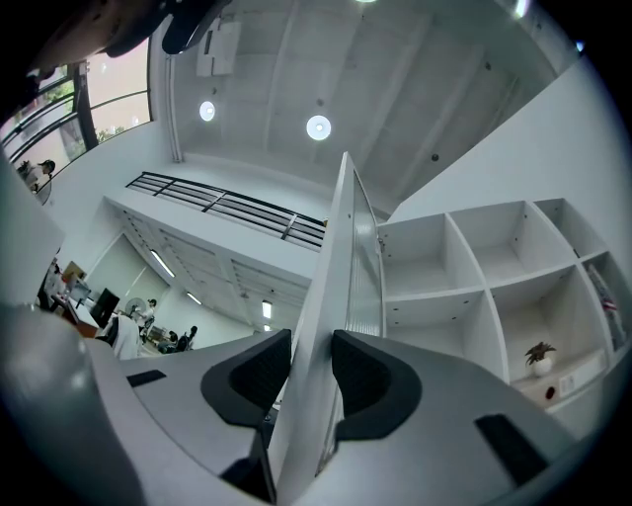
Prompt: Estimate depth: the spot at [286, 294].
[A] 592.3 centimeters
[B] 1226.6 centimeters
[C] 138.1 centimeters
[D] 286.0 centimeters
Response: [D] 286.0 centimeters

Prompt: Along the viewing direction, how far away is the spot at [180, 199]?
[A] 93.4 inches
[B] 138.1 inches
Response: [A] 93.4 inches

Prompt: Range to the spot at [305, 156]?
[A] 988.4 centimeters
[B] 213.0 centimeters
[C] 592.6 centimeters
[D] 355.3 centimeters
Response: [D] 355.3 centimeters

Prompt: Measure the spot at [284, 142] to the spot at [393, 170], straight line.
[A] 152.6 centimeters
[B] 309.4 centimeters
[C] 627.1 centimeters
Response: [B] 309.4 centimeters

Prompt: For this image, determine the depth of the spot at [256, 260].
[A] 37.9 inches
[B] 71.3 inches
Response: [B] 71.3 inches

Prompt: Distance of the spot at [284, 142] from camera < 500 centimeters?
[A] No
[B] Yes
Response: [B] Yes

